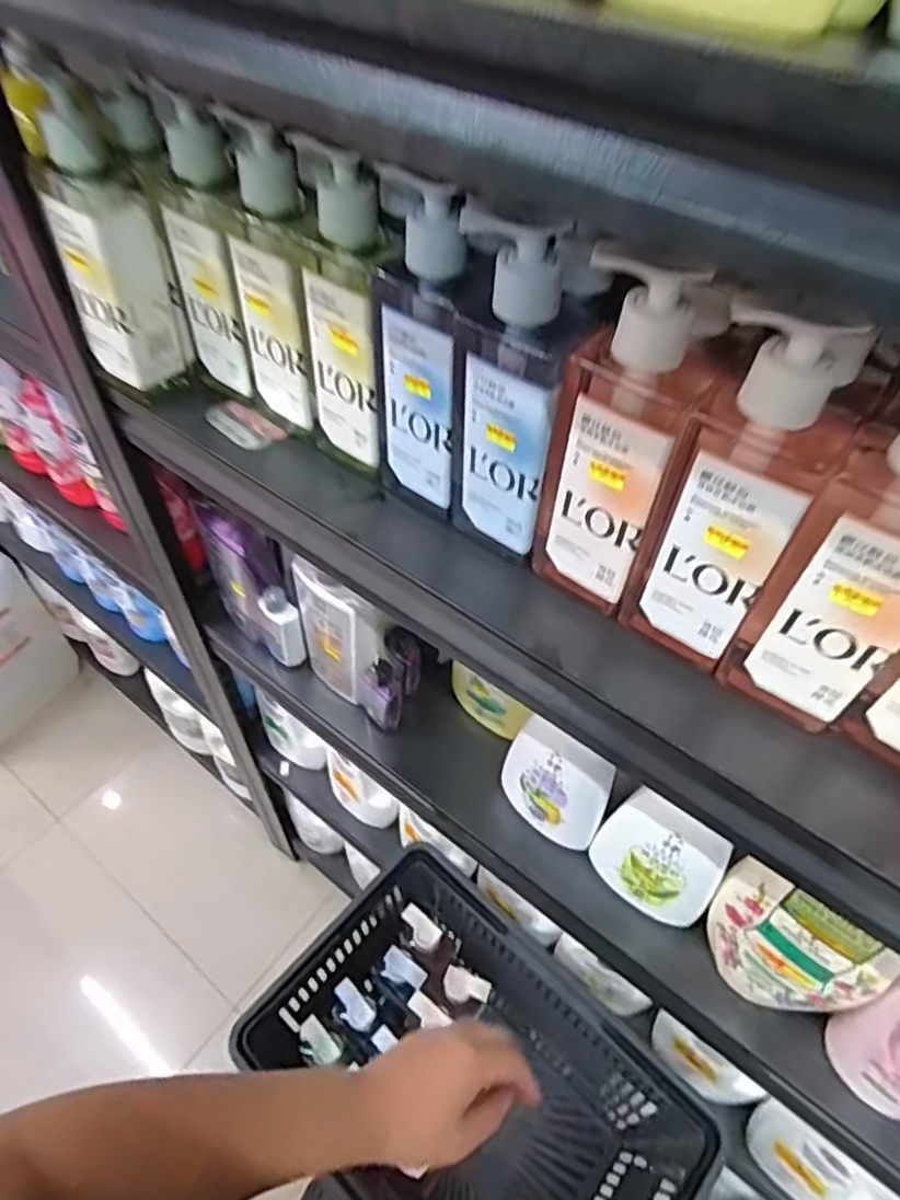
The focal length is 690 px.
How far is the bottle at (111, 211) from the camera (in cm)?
51.9
